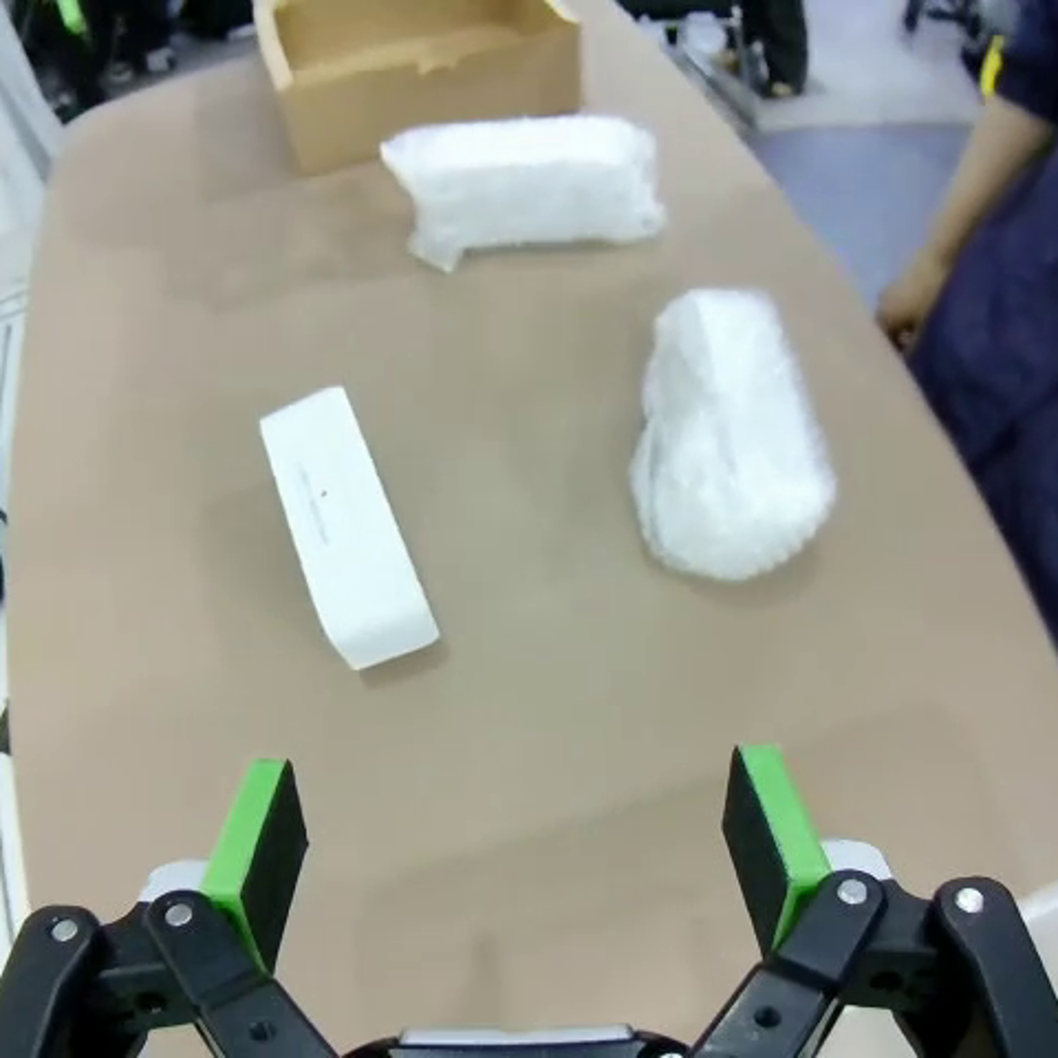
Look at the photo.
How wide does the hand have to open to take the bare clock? ~0.047m.
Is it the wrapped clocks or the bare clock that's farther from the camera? The wrapped clocks.
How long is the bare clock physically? ~0.138m.
